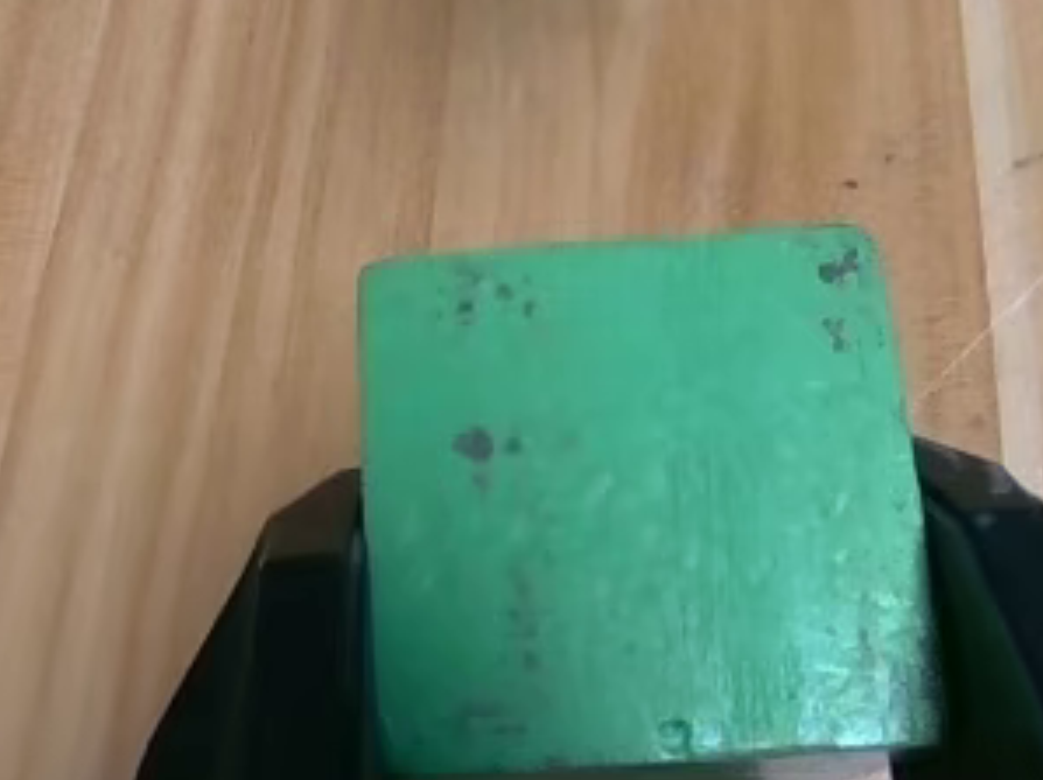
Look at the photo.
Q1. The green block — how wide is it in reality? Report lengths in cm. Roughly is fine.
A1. It's about 4 cm across.

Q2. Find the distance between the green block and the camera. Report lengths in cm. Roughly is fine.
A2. Its depth is about 10 cm.

